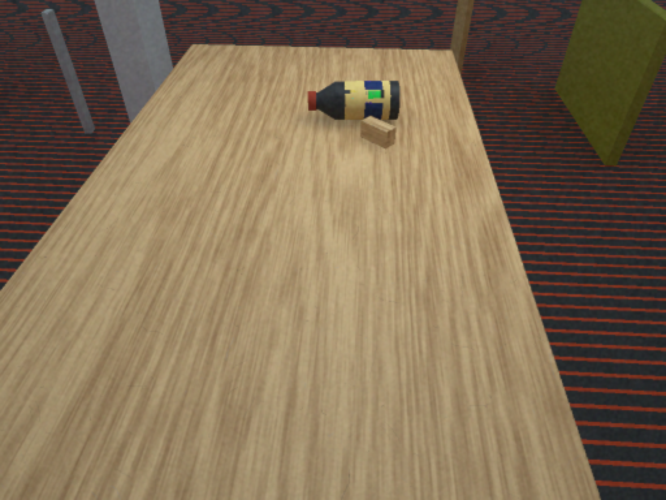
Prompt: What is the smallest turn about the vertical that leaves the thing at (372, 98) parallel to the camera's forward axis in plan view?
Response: about 89°

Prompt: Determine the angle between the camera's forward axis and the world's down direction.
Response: about 48°

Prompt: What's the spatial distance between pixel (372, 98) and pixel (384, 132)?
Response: about 7.6 centimeters

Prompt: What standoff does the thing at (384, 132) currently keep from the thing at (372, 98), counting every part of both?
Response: about 2.0 centimeters

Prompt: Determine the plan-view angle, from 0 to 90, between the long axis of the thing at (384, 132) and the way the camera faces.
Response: about 45°

